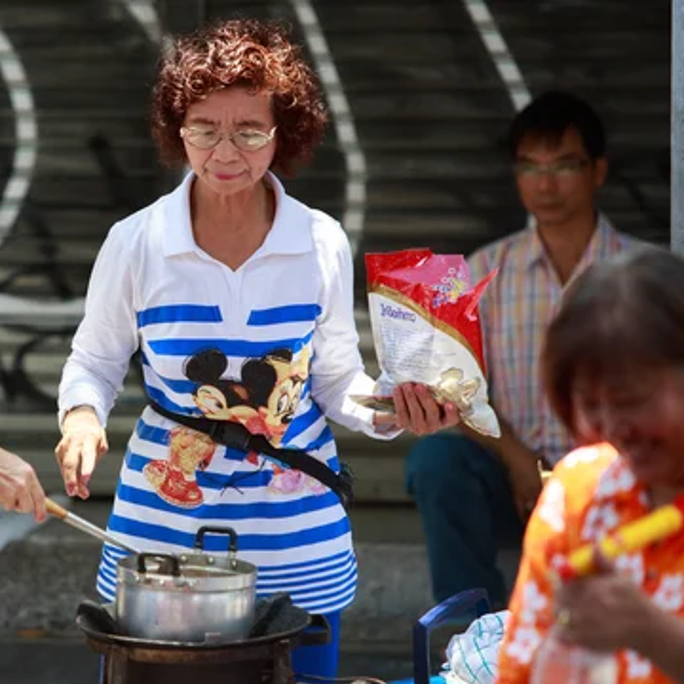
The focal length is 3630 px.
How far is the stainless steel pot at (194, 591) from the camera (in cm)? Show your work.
Opposite edges: (115, 584), (256, 584)
Physical size ≈ 26.0 cm
Size in pixels = 256 - 115 = 141 px
Distance from the camera = focal length · physical size / size in pixels = 3630 · 26.0 / 141 = 669.4 cm
